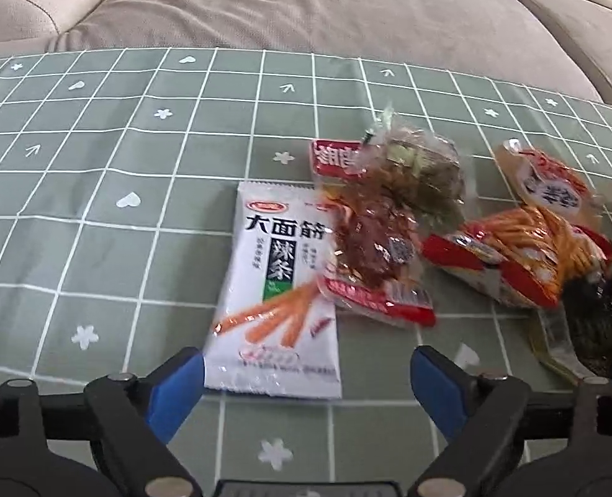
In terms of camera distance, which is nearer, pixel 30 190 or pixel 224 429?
pixel 224 429

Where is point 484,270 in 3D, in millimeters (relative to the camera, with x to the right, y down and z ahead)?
(92, 12, 228)

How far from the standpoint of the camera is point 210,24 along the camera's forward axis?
0.477m

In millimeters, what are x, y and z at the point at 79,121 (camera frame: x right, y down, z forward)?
(-179, -100, 325)

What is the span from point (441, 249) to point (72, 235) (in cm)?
21.2

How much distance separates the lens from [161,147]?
0.310 meters

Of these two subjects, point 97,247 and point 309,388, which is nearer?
point 309,388

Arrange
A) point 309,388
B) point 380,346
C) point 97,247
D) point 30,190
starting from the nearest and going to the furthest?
point 309,388, point 380,346, point 97,247, point 30,190

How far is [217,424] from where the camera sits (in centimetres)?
18.8

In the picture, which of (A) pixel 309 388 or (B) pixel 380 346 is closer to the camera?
(A) pixel 309 388

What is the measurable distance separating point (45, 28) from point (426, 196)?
1.722 ft

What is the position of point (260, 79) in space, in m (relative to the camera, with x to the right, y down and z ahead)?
(-0.040, -0.149, 0.387)

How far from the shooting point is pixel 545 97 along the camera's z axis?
442mm

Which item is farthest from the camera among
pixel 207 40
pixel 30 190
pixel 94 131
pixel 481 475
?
pixel 207 40

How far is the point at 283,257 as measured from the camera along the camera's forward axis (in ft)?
0.788

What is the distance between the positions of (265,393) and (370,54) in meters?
0.400

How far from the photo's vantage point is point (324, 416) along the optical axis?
19.6 cm

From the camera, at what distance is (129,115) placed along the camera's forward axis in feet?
1.093

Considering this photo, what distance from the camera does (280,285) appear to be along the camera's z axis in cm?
22.8

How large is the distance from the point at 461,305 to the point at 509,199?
10.9 cm

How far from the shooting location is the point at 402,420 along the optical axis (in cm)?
19.7

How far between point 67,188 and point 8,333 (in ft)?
0.361

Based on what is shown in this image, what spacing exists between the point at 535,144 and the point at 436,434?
0.948ft
